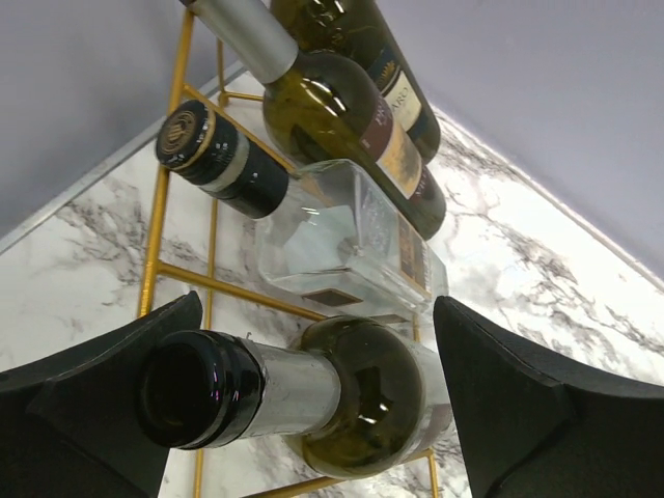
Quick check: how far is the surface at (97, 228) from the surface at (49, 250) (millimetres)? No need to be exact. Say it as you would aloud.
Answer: forty millimetres
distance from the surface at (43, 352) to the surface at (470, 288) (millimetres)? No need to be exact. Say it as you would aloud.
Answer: three hundred eighty-two millimetres
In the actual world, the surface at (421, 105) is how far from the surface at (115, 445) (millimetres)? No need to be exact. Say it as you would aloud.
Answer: three hundred fifty millimetres
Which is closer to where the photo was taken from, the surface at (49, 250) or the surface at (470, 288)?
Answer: the surface at (49, 250)
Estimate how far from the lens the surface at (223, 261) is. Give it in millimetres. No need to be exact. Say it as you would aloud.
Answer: three hundred sixty-six millimetres
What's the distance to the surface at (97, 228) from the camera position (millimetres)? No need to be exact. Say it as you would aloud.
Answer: three hundred fifty millimetres
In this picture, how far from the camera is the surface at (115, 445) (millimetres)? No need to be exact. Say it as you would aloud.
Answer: ninety-one millimetres
